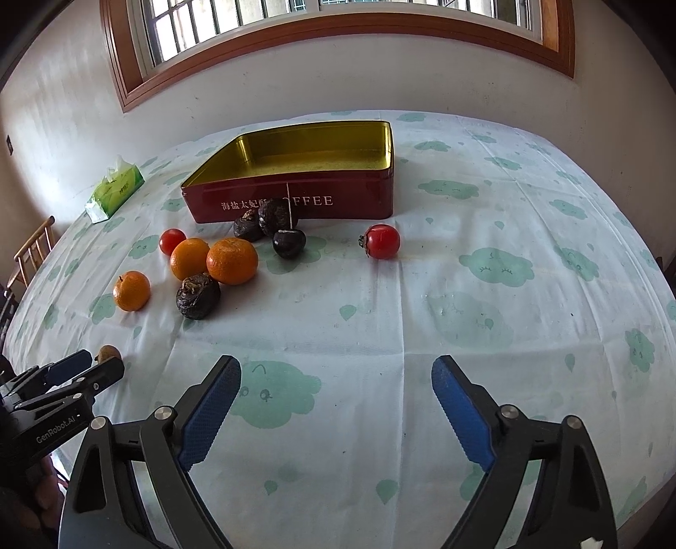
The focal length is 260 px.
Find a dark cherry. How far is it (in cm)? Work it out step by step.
Position in the image: (287, 241)
Edge pixels: (272, 244), (305, 244)
Size in the image = 305 − 272 = 33 px
Physical size ≈ 2.7 cm
Depth = focal length × physical size / size in the image = 260 × 2.7 / 33 = 21.3 cm
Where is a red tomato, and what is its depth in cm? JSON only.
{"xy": [172, 237], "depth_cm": 22.7}
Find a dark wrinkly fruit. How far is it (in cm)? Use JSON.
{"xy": [198, 296], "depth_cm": 17.3}
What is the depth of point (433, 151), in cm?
33.9
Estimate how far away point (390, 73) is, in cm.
50.3
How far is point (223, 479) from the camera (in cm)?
11.0
